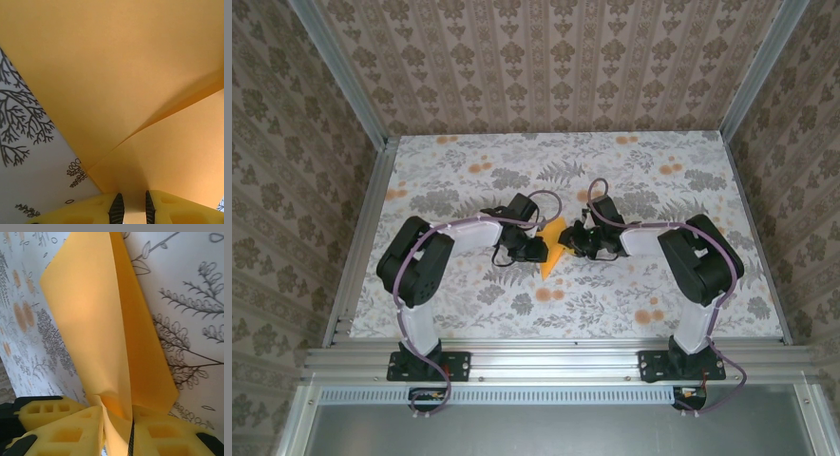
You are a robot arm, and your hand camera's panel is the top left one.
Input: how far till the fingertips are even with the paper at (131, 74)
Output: 0.9 cm
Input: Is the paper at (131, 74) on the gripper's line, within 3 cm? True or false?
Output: False
